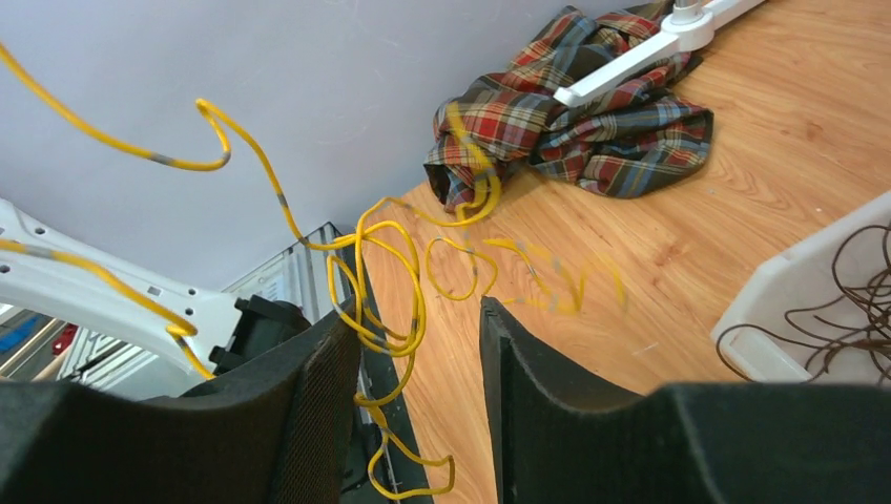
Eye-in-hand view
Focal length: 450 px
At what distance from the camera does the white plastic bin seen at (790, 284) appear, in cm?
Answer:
approx. 29 cm
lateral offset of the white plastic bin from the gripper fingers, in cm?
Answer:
right by 23 cm
